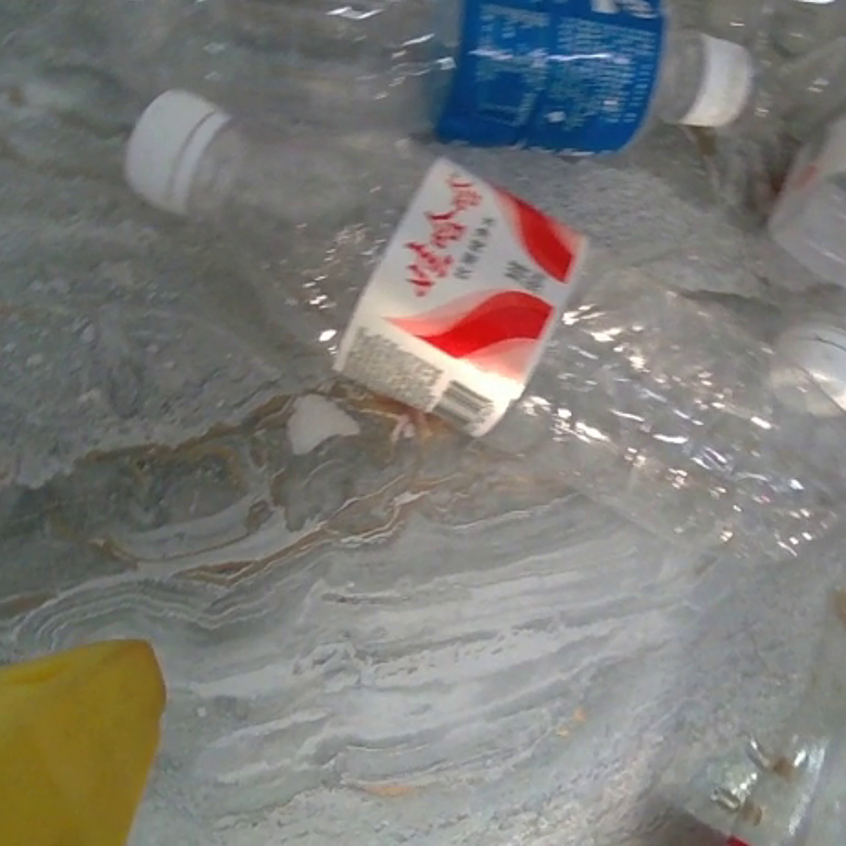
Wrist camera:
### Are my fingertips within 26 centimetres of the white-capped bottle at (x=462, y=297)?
yes

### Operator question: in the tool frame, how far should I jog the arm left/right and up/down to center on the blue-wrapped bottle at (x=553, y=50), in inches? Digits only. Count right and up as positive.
(0.4, 3.0)

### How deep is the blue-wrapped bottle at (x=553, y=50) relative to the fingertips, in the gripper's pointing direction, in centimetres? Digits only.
17.4

